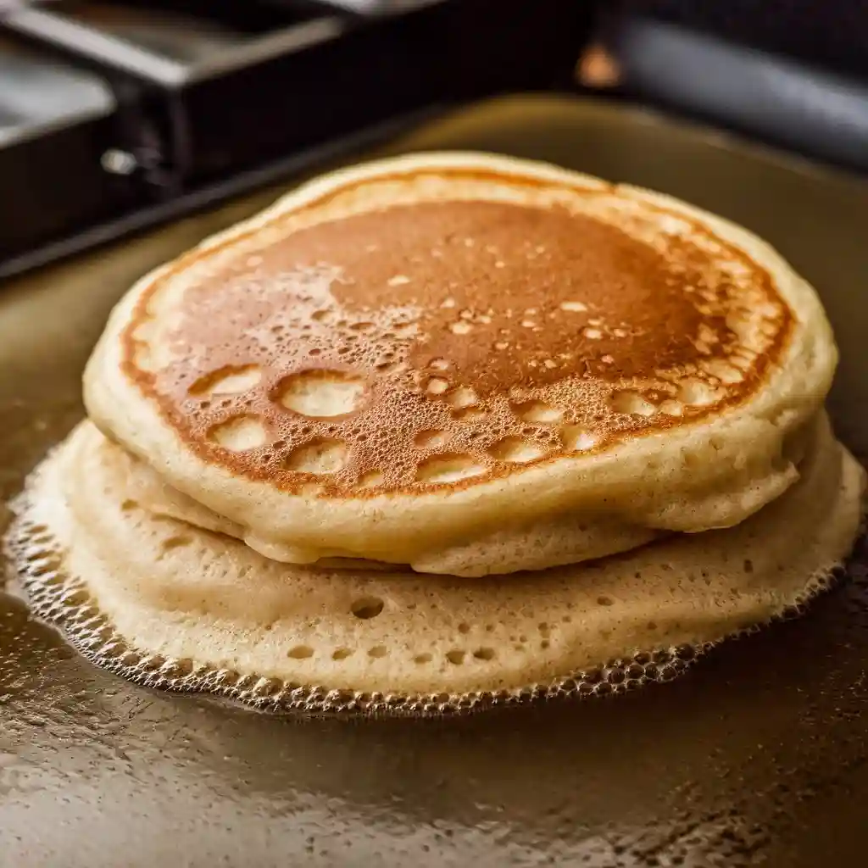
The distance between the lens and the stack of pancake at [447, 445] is 23.1 centimeters.
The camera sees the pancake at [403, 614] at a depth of 23.3 centimeters.
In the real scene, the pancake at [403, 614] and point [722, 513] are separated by 4.7 centimeters, point to point.
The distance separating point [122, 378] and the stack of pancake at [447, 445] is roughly 5.2 centimeters.
